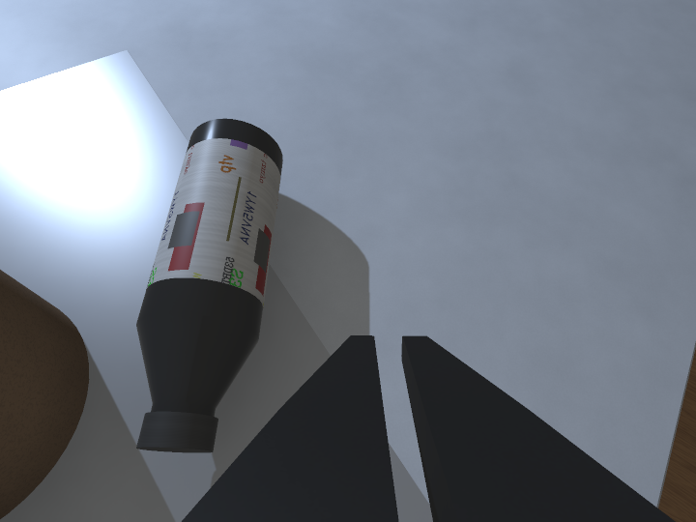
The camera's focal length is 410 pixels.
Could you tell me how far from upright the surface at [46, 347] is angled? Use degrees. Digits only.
1
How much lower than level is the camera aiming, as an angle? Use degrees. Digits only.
61
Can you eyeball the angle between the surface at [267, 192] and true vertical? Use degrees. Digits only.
27
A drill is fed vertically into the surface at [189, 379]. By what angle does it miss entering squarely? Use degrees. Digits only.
30
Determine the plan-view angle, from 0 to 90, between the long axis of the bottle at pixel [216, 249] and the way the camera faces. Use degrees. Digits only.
3
